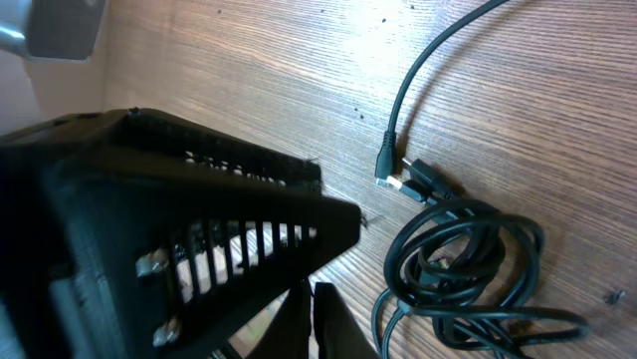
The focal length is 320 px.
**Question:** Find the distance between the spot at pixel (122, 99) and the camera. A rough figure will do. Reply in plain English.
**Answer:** Roughly 61 cm from the viewpoint.

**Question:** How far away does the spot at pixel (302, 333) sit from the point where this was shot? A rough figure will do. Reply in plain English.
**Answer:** Roughly 7 cm from the viewpoint.

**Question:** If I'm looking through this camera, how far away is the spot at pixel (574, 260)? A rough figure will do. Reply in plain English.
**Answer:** About 19 cm from the camera.

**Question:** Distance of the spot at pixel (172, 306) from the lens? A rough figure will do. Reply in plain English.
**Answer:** Estimated at 8 cm.

